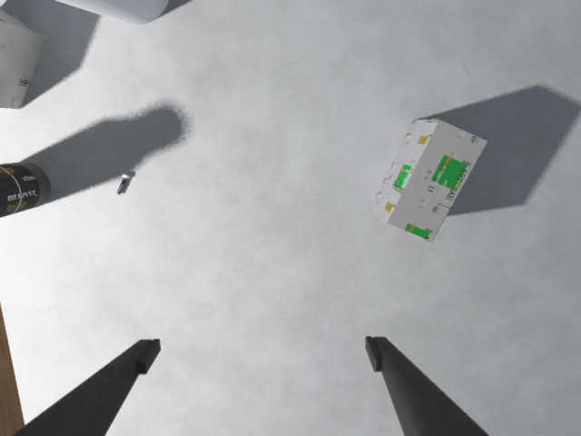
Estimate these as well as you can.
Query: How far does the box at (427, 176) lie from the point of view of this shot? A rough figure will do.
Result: About 26cm
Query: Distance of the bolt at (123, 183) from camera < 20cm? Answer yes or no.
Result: No
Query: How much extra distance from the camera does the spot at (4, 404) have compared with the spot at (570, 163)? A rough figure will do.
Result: About 126cm
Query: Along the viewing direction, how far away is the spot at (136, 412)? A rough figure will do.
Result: About 40cm
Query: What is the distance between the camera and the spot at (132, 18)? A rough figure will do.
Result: About 27cm
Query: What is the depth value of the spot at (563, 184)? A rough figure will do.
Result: About 32cm
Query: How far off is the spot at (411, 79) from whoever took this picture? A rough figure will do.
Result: About 30cm
